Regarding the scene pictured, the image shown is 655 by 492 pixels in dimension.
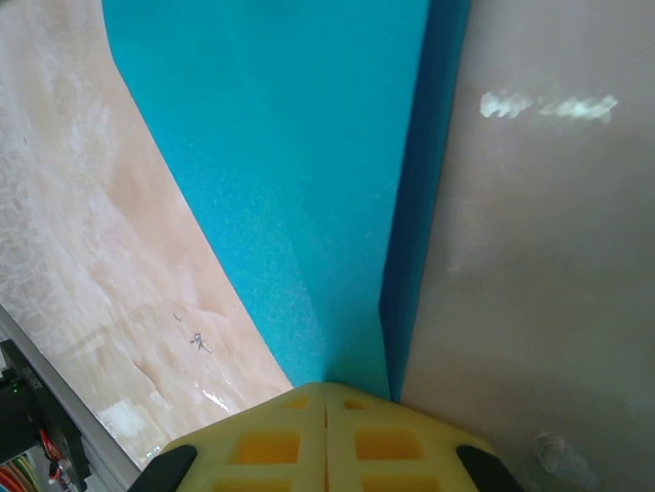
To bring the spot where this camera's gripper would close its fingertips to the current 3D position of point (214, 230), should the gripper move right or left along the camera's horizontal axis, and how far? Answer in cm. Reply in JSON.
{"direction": "left", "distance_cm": 2.9}

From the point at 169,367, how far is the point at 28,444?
0.328 m

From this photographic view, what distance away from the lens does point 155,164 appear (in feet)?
0.381

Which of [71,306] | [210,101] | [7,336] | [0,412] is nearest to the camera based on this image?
[210,101]

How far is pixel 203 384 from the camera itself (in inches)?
5.37

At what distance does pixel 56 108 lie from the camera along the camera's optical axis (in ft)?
0.510

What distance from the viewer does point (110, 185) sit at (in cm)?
14.1

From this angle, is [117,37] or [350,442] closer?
[350,442]

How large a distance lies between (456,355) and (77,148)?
0.512 feet

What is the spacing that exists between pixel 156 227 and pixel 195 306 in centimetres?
2.8

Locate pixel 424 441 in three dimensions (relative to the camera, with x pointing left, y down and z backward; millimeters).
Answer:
(-16, 31, -65)

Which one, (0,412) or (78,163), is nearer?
(78,163)

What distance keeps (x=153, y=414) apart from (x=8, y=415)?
26.4 cm

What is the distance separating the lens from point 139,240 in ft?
0.452

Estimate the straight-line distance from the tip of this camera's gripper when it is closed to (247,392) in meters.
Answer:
0.035

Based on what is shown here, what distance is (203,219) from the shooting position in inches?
4.07

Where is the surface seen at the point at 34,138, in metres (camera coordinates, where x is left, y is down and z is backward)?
(0.136, -0.051, -0.184)

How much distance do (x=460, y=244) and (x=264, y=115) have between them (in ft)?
0.141

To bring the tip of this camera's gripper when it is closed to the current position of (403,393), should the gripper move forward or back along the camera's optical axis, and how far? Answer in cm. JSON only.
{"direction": "back", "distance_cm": 1.7}

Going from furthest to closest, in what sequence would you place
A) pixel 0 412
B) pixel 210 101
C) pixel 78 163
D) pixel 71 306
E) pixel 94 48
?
pixel 0 412 > pixel 71 306 > pixel 78 163 > pixel 94 48 > pixel 210 101

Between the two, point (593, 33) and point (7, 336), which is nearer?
point (593, 33)

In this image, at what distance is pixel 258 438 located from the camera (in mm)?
70

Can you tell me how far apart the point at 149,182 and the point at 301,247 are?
0.218 ft

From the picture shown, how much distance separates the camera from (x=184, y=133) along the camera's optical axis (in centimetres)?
9.6

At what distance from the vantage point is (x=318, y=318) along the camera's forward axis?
8.4 centimetres

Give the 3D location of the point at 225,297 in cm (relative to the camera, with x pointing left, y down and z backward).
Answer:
(2.8, 1.3, -11.1)

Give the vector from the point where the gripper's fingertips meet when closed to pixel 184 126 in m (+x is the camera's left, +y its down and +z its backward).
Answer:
(0.035, -0.065, -0.002)
